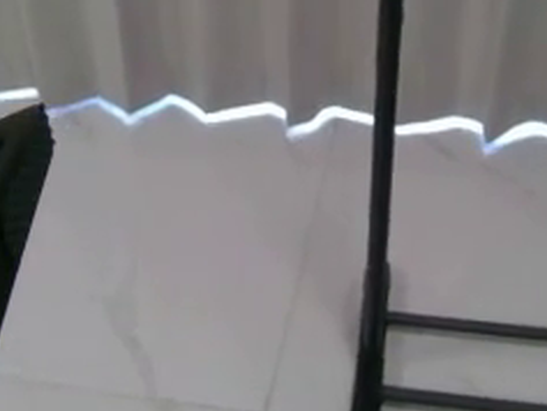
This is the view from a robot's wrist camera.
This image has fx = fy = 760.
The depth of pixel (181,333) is 109.8 cm.
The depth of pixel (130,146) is 149.1 cm.
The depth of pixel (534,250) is 124.9 cm.
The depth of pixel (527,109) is 150.3 cm.
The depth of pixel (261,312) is 113.2 cm.
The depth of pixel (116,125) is 154.7 cm.
